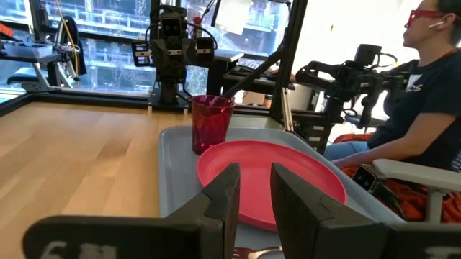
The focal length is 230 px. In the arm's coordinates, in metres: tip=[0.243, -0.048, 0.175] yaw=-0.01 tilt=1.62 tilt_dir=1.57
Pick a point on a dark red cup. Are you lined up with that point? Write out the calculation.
Dark red cup: pixel (212, 107)
Spot straight below the gripper: below the image
Gap right in the image ≈ -0.043 m
Gap up in the image ≈ 0.326 m
Image right, in the arm's axes = (cos(yaw), sin(yaw)) = (cos(-0.01), sin(-0.01)) = (1.000, -0.010)
Image up, in the arm's axes = (-sin(yaw), cos(yaw)) = (0.010, 1.000)
Move = gap right × image right + gap up × image up = -0.043 × (1.000, -0.010) + 0.326 × (0.010, 1.000) = (-0.040, 0.326) m
New position = tip + move = (0.243, -0.048) + (-0.040, 0.326) = (0.203, 0.278) m
Length of the move = √((-0.040)² + 0.326²) = 0.328 m
Lined up (within 0.02 m)? 0.328 ≥ 0.02, so no
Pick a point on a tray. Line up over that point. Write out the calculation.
Tray: pixel (180, 187)
Spot straight below the gripper: below the image
Gap right in the image ≈ -0.069 m
Gap up in the image ≈ 0.229 m
Image right, in the arm's axes = (cos(yaw), sin(yaw)) = (cos(-0.01), sin(-0.01)) = (1.000, -0.010)
Image up, in the arm's axes = (-sin(yaw), cos(yaw)) = (0.010, 1.000)
Move = gap right × image right + gap up × image up = -0.069 × (1.000, -0.010) + 0.229 × (0.010, 1.000) = (-0.067, 0.230) m
New position = tip + move = (0.243, -0.048) + (-0.067, 0.230) = (0.176, 0.182) m
Length of the move = √((-0.067)² + 0.230²) = 0.240 m
Already lined up (within 0.02 m)? 0.240 ≥ 0.02, so no
